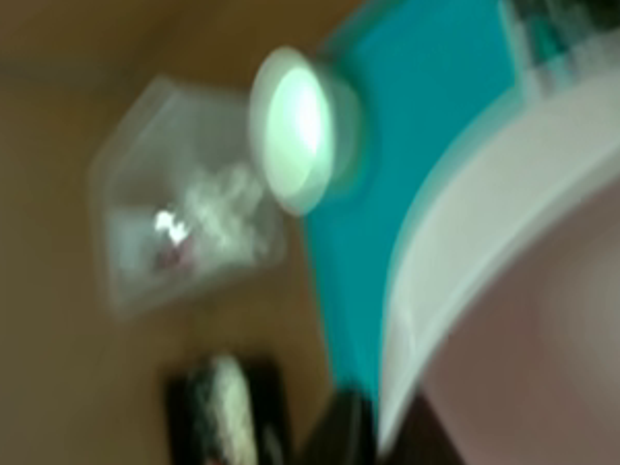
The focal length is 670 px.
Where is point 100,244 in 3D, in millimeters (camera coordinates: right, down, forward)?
(-336, 17, 1130)

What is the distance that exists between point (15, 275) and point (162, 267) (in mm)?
348

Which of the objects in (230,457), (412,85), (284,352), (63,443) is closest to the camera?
(412,85)

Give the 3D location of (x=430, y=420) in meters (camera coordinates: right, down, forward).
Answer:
(0.015, 0.022, 0.081)

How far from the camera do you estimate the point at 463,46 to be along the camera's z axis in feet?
1.400

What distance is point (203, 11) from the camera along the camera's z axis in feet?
2.667

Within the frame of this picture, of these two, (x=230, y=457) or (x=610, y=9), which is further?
(x=230, y=457)

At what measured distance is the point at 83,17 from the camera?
35.16 inches

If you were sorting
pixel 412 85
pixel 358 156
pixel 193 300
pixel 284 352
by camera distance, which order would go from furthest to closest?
pixel 193 300
pixel 284 352
pixel 358 156
pixel 412 85

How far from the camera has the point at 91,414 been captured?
3.566 ft

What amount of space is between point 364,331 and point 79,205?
0.719 metres

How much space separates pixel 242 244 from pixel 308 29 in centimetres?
23.9

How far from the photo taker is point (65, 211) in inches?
43.83

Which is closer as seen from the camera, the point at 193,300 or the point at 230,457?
the point at 230,457

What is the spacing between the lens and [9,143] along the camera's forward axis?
3.570 ft

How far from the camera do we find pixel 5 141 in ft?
3.559

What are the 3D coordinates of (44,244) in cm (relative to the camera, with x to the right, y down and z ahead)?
(-41.0, 1.7, 109.5)

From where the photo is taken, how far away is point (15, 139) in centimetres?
109.1

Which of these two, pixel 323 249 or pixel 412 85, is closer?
pixel 412 85

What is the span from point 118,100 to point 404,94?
779 millimetres

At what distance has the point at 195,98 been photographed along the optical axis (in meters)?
0.688

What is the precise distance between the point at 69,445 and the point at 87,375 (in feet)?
0.336

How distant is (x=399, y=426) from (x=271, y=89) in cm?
51.8
